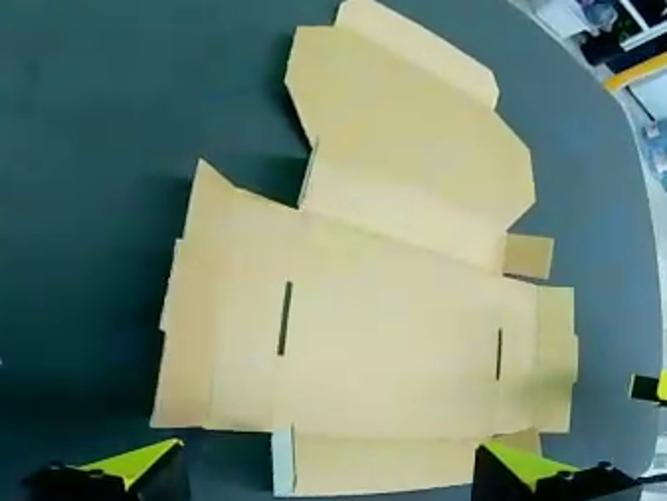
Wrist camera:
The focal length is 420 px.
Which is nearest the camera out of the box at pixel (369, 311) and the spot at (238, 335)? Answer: spot at (238, 335)
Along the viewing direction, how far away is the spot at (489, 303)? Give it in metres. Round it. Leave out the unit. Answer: 0.33
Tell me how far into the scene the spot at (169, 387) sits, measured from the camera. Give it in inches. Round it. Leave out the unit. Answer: 7
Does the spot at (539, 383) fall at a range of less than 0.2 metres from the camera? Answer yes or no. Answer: No.
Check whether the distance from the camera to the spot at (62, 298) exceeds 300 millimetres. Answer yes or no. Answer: No.
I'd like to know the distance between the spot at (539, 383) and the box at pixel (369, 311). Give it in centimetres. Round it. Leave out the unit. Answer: 19
